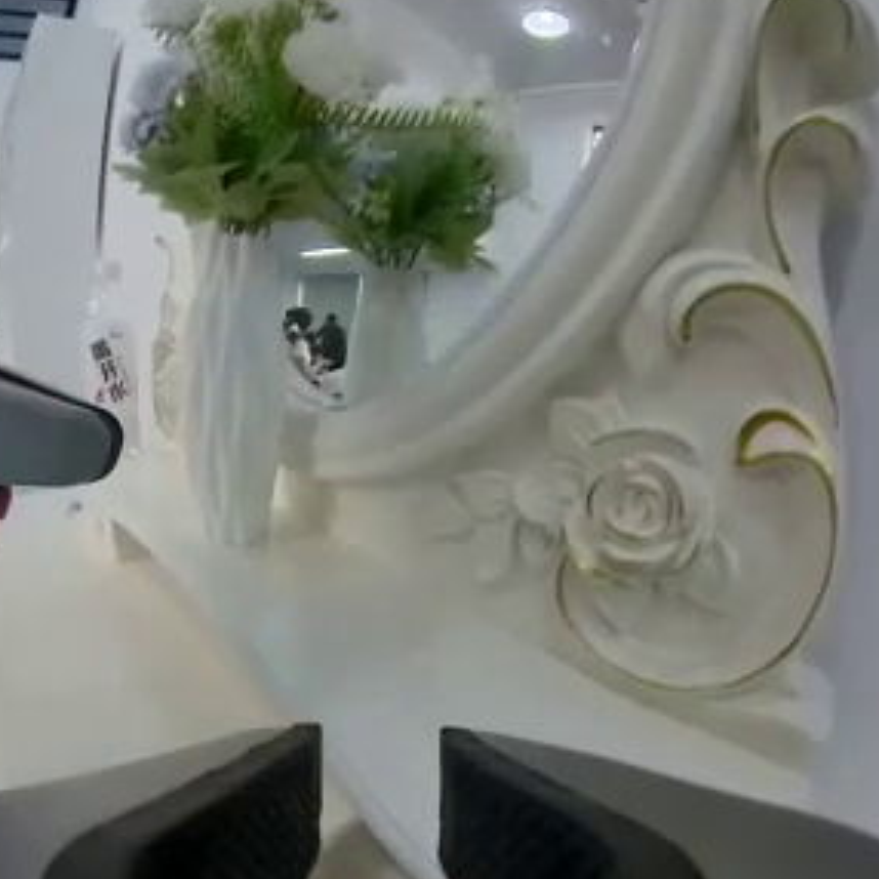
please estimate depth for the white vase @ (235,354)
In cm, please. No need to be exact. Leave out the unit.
28
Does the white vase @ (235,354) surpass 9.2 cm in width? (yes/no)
No.
